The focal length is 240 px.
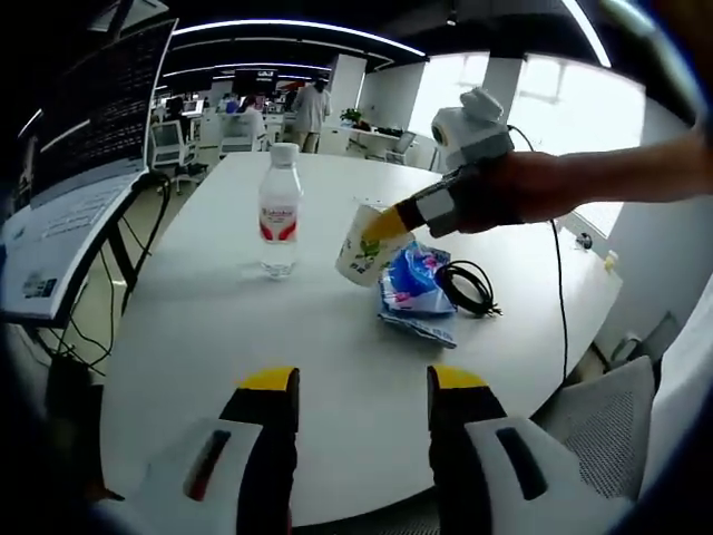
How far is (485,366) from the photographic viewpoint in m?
0.257

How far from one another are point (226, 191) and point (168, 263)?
31.2 cm

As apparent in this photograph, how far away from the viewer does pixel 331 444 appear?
159mm

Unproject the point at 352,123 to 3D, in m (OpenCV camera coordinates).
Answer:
(-0.179, -2.302, 3.299)

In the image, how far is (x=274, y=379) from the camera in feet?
0.294

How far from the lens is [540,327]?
0.337 metres

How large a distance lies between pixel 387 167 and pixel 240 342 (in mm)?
1018

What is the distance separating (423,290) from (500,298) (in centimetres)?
20.3

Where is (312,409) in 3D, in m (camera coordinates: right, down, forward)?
(-0.047, 0.132, 0.183)

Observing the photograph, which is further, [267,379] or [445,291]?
[445,291]

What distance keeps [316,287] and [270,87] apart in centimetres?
337.6

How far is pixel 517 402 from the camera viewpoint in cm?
21.1

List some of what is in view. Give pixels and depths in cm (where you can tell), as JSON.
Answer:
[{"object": "round white table", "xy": [201, 334], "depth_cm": 20.9}, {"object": "blue plastic packet", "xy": [414, 288], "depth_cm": 30.9}, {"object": "coiled black cable", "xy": [470, 284]}]

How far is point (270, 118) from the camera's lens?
2.364 m

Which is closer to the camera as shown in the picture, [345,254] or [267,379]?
[267,379]

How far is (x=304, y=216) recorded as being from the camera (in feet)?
1.548

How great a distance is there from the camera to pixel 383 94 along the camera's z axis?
4666 mm

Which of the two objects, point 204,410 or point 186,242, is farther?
point 186,242
